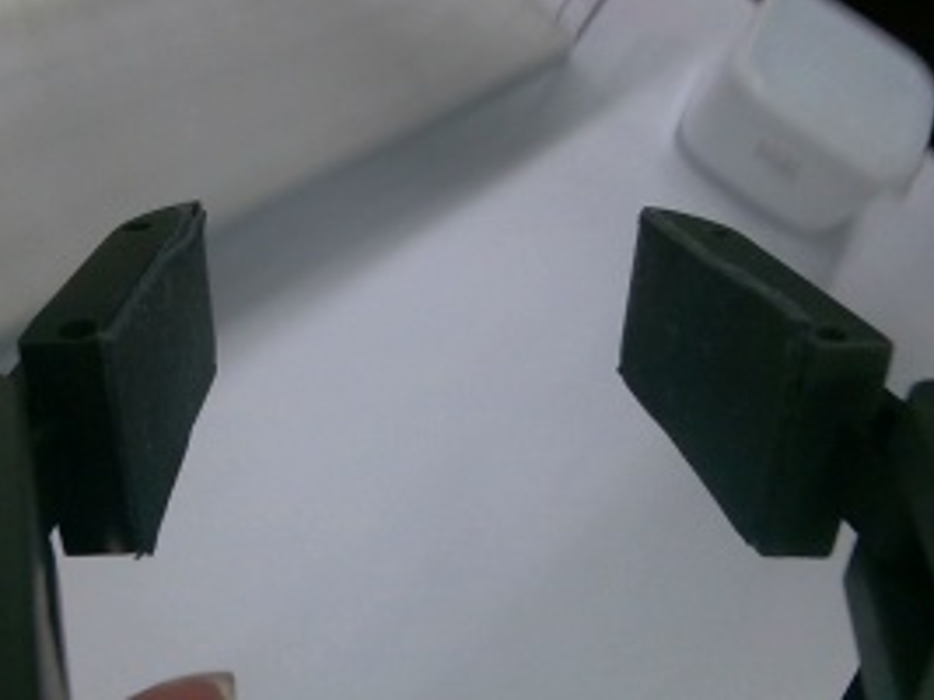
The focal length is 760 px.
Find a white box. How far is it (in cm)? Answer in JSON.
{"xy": [809, 106], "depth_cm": 39.2}
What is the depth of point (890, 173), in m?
0.380
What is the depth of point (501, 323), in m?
0.352
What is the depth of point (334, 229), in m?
0.350
